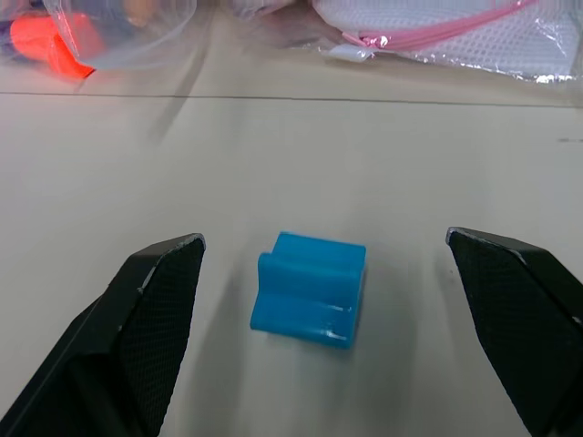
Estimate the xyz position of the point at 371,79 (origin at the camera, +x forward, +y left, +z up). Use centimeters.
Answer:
(19.3, -4.3, 7.4)

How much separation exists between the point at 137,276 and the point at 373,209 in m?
0.096

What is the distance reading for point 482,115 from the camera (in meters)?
0.167

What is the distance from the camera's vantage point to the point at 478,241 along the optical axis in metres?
0.085

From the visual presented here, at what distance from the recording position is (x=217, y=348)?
115 millimetres

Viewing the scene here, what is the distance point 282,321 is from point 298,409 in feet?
0.083

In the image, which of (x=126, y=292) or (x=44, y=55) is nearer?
(x=126, y=292)

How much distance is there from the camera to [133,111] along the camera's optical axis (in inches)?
8.13

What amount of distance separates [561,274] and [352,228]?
7.5 centimetres

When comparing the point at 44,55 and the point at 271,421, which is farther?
the point at 44,55

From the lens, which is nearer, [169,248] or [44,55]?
[169,248]

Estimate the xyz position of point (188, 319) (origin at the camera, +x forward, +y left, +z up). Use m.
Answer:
(0.088, 0.026, -0.025)

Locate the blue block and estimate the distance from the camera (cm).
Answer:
(310, 289), 10.5 cm

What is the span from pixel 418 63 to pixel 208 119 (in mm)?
119

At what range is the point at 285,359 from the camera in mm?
110

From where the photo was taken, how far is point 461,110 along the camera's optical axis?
0.559 ft

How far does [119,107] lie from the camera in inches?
8.27

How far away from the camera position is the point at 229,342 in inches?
4.54
